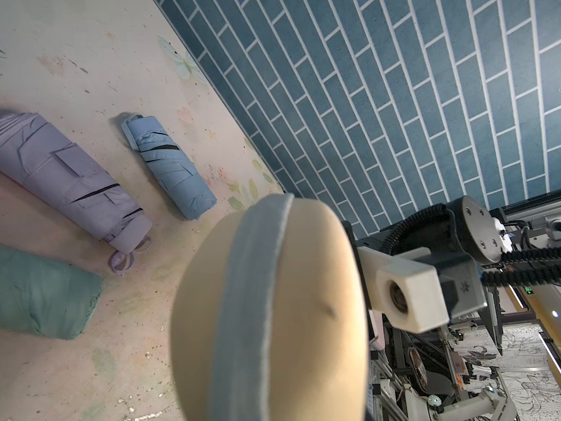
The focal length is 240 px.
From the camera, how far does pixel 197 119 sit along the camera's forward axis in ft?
1.63

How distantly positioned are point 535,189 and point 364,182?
410mm

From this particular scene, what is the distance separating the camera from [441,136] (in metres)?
0.59

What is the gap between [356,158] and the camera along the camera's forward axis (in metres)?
0.67

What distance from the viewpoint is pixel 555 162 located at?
1.835 feet

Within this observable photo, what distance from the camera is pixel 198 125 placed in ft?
1.62

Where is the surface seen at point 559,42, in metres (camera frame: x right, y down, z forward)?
(0.515, -0.289, 0.457)

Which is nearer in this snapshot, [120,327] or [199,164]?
[120,327]

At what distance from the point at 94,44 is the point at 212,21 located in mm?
305

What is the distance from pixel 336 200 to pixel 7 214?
69.5 centimetres

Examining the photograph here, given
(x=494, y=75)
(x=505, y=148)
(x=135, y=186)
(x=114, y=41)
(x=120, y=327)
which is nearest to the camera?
(x=120, y=327)

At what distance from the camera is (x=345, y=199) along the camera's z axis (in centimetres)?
74.9

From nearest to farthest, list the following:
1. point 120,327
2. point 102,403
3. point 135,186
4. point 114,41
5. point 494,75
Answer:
point 102,403, point 120,327, point 135,186, point 114,41, point 494,75

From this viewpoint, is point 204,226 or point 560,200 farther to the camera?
point 560,200

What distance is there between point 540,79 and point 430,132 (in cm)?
19.6

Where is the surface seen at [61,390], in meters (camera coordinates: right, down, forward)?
(-0.203, 0.156, 0.209)

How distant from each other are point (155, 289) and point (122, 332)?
0.06 m

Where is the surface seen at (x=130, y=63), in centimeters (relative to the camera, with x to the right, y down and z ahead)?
(-24.8, -22.6, 40.6)

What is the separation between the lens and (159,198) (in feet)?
1.18

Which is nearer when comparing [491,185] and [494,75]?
[494,75]

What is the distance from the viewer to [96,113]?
32.9 centimetres

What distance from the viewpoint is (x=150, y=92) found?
1.371ft

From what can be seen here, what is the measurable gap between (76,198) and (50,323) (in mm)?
114
